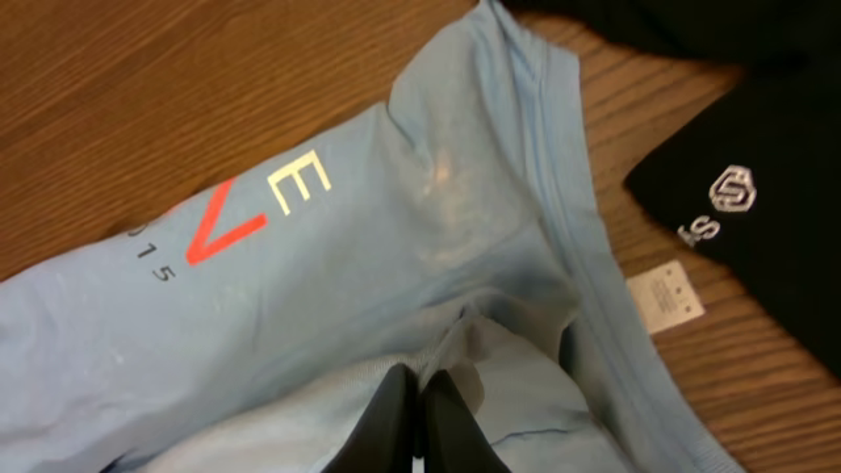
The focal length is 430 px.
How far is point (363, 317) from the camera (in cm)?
22.1
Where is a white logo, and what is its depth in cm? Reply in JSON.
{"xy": [731, 191], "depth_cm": 16.8}
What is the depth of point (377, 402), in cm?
7.5
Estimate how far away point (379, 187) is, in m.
0.219
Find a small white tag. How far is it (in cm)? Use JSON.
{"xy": [664, 294], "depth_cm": 18.9}
